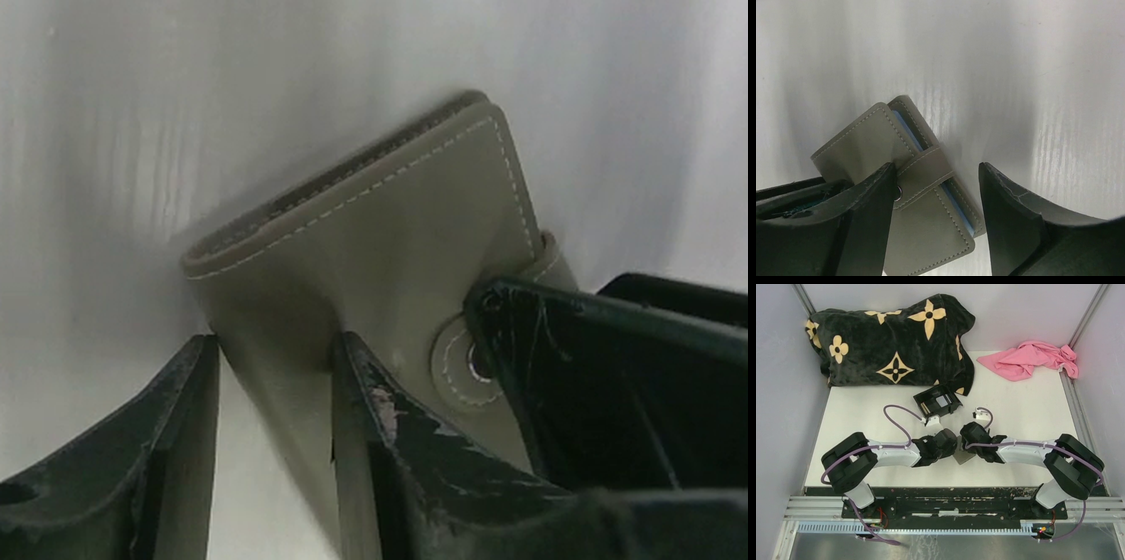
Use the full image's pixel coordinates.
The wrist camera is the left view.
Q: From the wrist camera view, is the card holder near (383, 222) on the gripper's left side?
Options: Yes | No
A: No
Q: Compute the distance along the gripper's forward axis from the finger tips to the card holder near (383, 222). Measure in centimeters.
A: 1.8 cm
